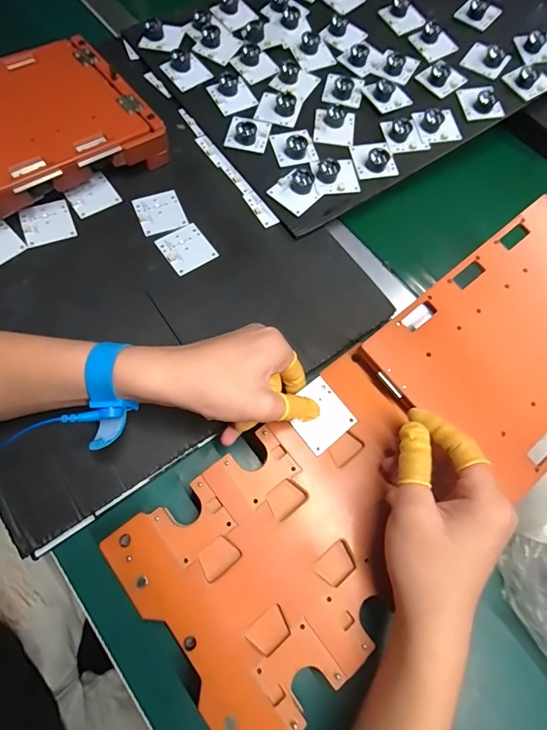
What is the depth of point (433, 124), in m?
0.420
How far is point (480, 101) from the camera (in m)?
0.431
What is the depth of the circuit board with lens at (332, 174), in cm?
40.1
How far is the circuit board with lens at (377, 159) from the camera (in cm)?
41.3
